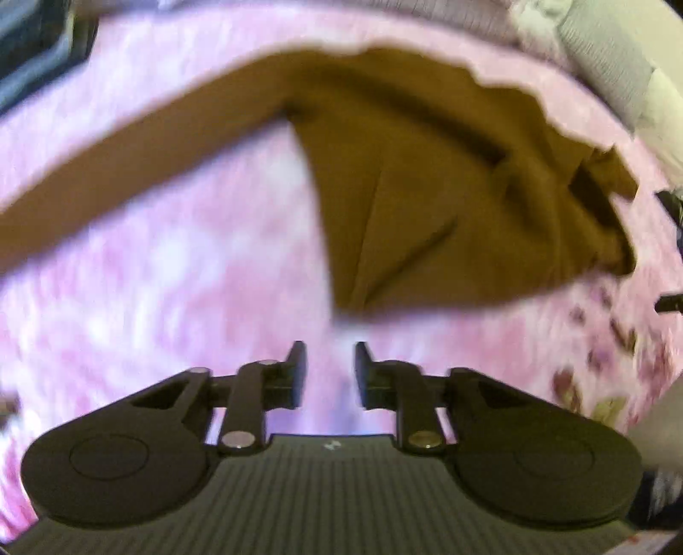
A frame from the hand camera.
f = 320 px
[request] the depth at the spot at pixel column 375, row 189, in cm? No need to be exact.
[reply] 24 centimeters
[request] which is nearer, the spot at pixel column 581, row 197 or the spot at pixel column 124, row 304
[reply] The spot at pixel column 124, row 304
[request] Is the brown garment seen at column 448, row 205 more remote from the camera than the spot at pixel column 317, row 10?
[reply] No
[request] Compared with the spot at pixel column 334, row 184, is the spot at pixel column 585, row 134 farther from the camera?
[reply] Yes
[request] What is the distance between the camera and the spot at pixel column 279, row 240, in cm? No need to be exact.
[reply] 22 centimeters
